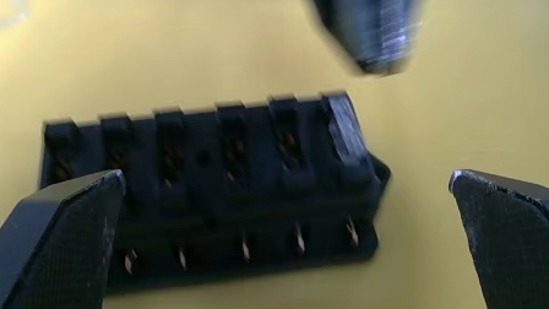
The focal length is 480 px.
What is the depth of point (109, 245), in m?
0.09
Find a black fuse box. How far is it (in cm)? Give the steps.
Pixel: (240, 191)
Endpoints: (208, 112), (225, 278)
Span in pixels = √((225 − 208)² + (278 − 112)²) = 167 px
Physical span ≈ 4.5 cm
Depth = focal length × physical span ÷ span in pixels = 480 × 4.5 ÷ 167 = 12.9 cm
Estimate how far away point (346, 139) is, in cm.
12.5
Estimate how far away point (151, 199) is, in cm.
11.9
